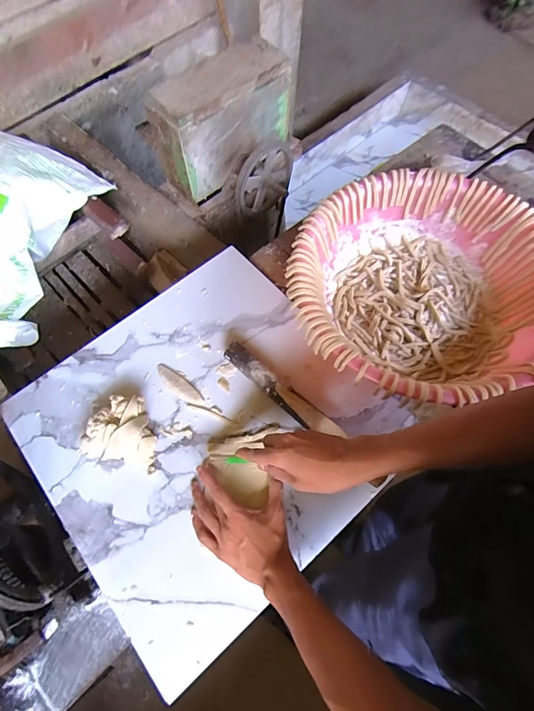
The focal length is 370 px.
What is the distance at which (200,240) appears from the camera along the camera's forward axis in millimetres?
1026

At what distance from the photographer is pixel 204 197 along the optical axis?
1.020 m

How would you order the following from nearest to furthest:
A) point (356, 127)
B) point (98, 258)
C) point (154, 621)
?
point (154, 621) < point (98, 258) < point (356, 127)

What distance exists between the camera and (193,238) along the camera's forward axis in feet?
3.374

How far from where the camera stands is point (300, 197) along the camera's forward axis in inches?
74.75

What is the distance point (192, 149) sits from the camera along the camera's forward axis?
0.889m

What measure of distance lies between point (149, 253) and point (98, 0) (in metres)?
0.880

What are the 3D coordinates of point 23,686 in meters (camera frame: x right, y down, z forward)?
(-0.419, 0.569, 0.640)

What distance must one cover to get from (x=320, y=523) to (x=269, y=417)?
0.551 ft

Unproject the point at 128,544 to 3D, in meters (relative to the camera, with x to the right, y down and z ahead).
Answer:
(-0.195, 0.265, 0.523)

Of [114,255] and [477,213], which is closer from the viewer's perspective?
[477,213]

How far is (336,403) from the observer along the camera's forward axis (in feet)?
1.970

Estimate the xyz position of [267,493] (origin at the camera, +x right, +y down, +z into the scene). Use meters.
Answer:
(0.001, 0.200, 0.542)

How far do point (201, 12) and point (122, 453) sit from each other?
71.30 inches

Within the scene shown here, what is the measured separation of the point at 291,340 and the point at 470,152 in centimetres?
62.3

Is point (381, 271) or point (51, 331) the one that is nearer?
point (381, 271)

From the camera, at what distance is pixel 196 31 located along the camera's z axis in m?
1.541

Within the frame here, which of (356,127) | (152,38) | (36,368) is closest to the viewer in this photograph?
(36,368)

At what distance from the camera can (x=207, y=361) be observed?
63.4 centimetres

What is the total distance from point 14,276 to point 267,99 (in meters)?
0.768

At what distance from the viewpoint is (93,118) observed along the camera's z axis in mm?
1413

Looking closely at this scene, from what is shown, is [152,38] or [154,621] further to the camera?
[152,38]

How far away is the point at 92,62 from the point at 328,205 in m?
1.320
